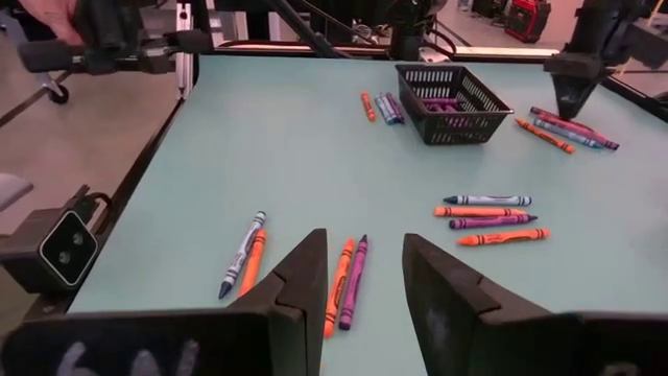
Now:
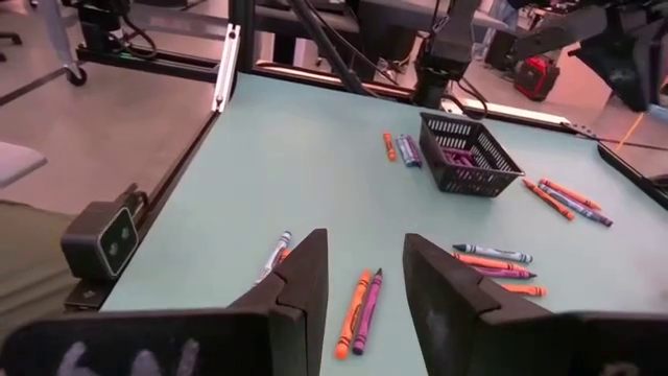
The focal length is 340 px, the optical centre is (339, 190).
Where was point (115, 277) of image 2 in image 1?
[74, 286]
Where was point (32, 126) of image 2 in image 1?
[23, 152]
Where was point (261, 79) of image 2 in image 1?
[226, 59]
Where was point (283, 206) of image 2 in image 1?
[255, 185]
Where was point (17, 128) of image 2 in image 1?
[8, 156]
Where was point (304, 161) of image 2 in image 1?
[276, 136]
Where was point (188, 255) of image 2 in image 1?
[155, 252]
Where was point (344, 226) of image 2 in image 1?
[323, 196]
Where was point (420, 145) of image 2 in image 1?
[400, 100]
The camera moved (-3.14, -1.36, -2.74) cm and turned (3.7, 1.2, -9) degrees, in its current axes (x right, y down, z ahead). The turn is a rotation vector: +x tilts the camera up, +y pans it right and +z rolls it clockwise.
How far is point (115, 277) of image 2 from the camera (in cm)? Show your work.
Match in image 1: (74, 286)
Lens distortion: small
Without the rotation = (74, 286) rotated by (-3.7, -1.2, 9) degrees = (44, 267)
Disparity in x = 44 − 115 = -71 px
Pixels from centre = 44 − 339 = -295 px
Depth = (focal length × move right − pixels from centre × move ahead) / disparity = (340 × (-3.14) − (-295) × (-2.74)) / (-71) = (-1067.6 − 808.3) / (-71) = -1875.9 / (-71) = 26.4 cm
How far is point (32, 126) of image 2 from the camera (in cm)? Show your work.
Match in image 1: (23, 152)
Lens distortion: small
Without the rotation = (23, 152) rotated by (-3.7, -1.2, 9) degrees = (21, 124)
Disparity in x = 21 − 32 = -11 px
Pixels from centre = 21 − 339 = -318 px
Depth = (focal length × move right − pixels from centre × move ahead) / disparity = (340 × (-3.14) − (-318) × (-2.74)) / (-11) = (-1067.6 − 871.32) / (-11) = -1938.92 / (-11) = 176.3 cm
